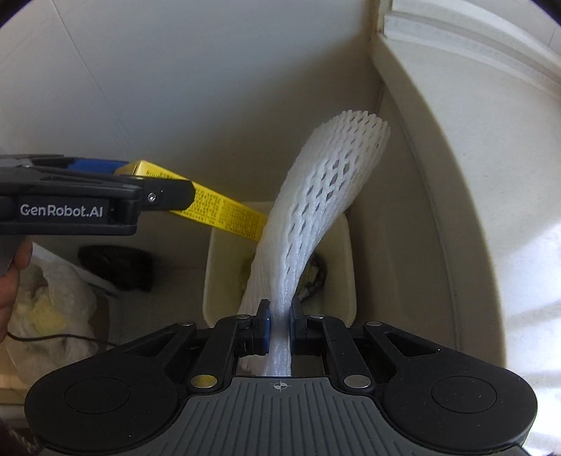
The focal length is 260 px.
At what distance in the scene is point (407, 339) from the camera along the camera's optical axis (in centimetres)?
7.4

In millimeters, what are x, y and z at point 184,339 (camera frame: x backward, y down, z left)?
(-74, 29, 31)

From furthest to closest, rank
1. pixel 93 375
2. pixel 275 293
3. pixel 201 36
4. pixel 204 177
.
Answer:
pixel 204 177 → pixel 201 36 → pixel 275 293 → pixel 93 375

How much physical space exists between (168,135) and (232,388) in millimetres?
335

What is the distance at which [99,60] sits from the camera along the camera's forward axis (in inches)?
6.85

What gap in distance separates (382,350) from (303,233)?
72 mm

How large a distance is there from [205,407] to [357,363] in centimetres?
4.0

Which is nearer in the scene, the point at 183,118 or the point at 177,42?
the point at 177,42

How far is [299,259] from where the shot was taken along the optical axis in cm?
12.8

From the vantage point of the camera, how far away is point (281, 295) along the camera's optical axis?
122 mm

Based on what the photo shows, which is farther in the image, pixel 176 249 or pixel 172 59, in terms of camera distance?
pixel 176 249

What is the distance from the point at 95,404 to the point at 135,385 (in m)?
0.01

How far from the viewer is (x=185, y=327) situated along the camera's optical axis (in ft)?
0.27

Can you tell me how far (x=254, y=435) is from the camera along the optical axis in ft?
0.14

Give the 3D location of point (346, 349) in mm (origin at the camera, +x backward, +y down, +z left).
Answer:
(-71, 30, -18)

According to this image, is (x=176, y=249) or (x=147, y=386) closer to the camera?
(x=147, y=386)

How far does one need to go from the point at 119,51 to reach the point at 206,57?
0.331ft

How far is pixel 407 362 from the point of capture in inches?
2.41

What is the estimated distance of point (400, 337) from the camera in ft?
0.25

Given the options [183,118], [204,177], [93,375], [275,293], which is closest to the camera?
[93,375]

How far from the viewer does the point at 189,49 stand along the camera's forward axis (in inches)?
7.47

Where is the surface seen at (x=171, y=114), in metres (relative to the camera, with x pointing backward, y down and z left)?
(-0.268, -0.161, 0.138)

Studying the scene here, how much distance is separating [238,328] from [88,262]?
0.90 meters
